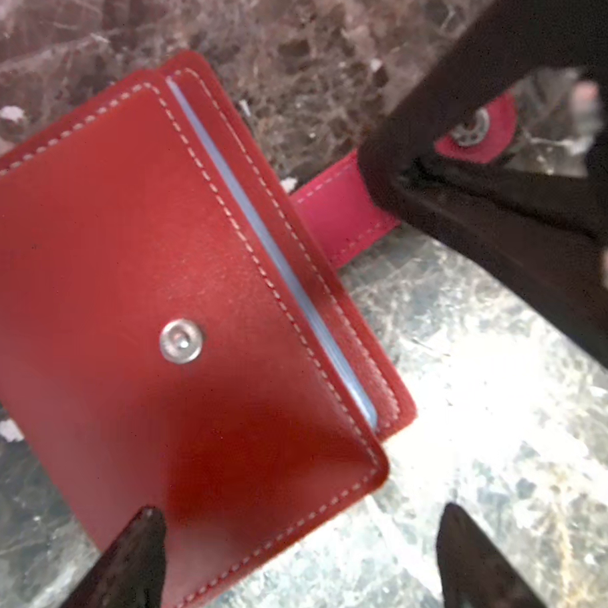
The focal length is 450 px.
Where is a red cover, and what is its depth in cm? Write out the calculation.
Location: (97, 238)
Endpoints: (38, 134), (303, 534)
Size in pixels = sqrt((303 - 38)**2 + (534 - 134)**2) = 480 px
Physical size ~ 10.3 cm
Distance = focal length * physical size / size in pixels = 450 * 10.3 / 480 = 9.7 cm
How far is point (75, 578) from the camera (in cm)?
12.3
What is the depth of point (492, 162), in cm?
11.8
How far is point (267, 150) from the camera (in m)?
0.116
